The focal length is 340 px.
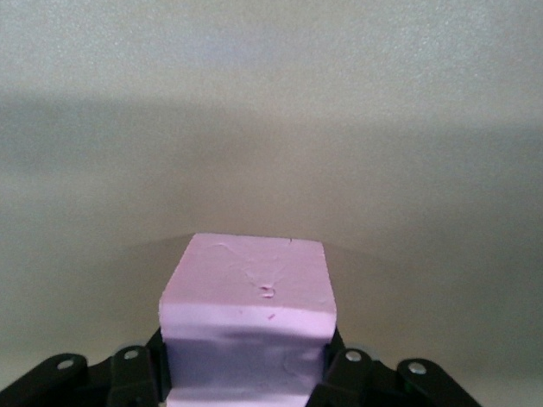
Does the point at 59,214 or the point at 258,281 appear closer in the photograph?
the point at 258,281

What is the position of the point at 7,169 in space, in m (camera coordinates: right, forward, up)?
(-0.124, 0.156, 0.016)

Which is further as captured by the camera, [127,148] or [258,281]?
[127,148]

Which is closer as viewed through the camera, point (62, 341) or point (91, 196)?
point (91, 196)

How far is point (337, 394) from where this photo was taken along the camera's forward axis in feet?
0.28

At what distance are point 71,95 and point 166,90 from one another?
42mm

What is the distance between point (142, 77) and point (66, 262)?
104 millimetres

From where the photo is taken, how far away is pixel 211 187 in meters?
0.16

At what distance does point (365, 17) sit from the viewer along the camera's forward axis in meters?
0.13

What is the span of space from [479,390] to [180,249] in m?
0.19

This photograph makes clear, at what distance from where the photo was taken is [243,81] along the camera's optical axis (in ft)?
0.46

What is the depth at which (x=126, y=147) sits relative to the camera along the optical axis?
0.15 meters

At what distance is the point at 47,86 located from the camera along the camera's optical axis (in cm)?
14.4

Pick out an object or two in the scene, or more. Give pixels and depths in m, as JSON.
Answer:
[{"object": "pink block", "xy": [244, 333], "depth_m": 0.119}]

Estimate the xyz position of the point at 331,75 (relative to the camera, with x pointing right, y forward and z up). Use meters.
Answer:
(0.025, 0.140, 0.053)

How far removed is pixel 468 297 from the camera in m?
0.17

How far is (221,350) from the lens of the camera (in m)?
0.12

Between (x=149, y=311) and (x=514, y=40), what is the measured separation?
0.21 m
